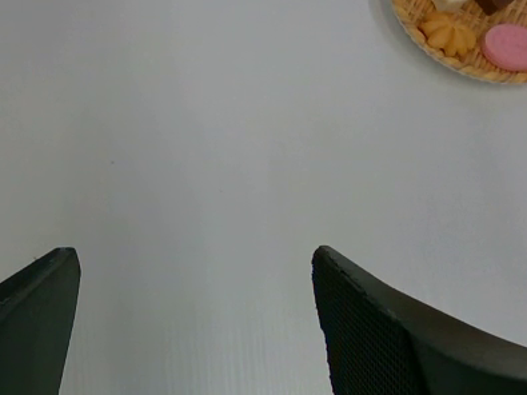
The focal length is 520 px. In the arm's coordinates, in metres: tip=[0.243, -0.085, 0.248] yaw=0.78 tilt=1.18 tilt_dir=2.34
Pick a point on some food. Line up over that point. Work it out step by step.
Food: at (511, 46)
Spot straight below the gripper: (192, 320)
Gap right in the picture ≈ 0.249 m
Gap up in the picture ≈ 0.205 m
Picture right, in the arm's axes = (cos(yaw), sin(yaw)) = (cos(0.78), sin(0.78)) = (0.711, 0.703)
Picture up, in the arm's axes = (-sin(yaw), cos(yaw)) = (-0.703, 0.711)
Move = gap right × picture right + gap up × picture up = 0.249 × (0.711, 0.703) + 0.205 × (-0.703, 0.711) = (0.033, 0.321) m
New position = tip + move = (0.243, -0.085) + (0.033, 0.321) = (0.276, 0.236) m
Length of the move = √(0.033² + 0.321²) = 0.323 m
Lined up to begin with (within 0.02 m)? 0.323 ≥ 0.02, so no
